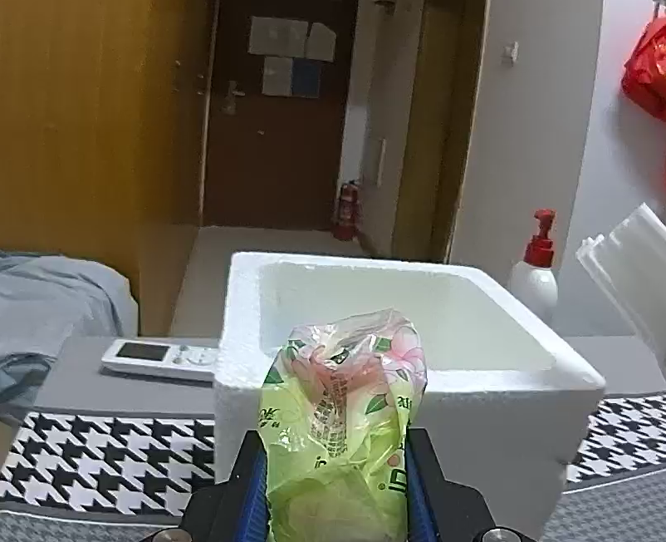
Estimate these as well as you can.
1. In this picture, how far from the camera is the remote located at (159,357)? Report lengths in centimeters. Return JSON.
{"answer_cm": 48.1}
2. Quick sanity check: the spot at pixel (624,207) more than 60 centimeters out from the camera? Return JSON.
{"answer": true}
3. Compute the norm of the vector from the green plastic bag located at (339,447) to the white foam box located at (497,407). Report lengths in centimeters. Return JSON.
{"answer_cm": 11.8}
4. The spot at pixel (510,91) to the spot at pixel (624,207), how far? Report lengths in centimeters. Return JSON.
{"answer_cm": 65.5}
